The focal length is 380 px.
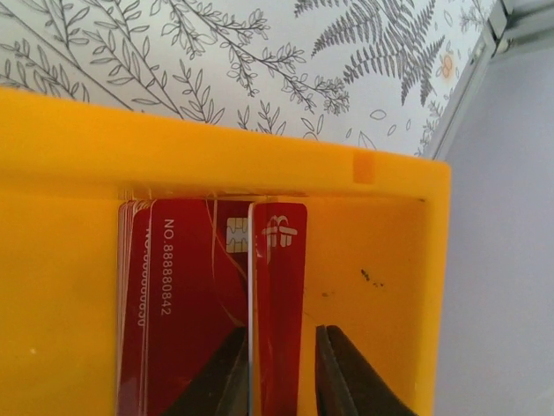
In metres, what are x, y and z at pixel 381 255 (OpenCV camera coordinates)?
(0.029, 0.013, 0.104)

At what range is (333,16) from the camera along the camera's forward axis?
0.177m

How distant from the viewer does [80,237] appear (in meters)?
0.118

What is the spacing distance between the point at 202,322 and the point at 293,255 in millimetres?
34

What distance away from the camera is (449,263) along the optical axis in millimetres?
254

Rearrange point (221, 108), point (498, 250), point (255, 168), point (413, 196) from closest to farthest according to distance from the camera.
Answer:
point (255, 168)
point (413, 196)
point (221, 108)
point (498, 250)

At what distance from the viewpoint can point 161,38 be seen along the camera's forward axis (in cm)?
13.2

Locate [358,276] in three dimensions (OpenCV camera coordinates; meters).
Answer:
(0.024, 0.020, 0.111)

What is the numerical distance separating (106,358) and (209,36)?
119mm

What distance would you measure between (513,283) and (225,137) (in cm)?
22.4

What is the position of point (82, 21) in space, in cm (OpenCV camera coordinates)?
(-6.0, -5.8, 11.8)

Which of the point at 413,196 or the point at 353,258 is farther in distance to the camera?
the point at 353,258

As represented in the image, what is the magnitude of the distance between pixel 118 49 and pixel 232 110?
1.75 inches

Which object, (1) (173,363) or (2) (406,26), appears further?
(2) (406,26)

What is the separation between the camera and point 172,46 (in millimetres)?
134

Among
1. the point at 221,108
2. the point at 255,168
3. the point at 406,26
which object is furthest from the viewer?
the point at 406,26

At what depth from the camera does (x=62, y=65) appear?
0.115 metres

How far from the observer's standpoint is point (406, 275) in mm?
99

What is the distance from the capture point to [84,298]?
12.0cm

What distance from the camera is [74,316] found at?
0.118 meters

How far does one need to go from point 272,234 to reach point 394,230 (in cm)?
3.6

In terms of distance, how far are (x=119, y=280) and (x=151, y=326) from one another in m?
0.024

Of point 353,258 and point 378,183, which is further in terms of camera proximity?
point 353,258
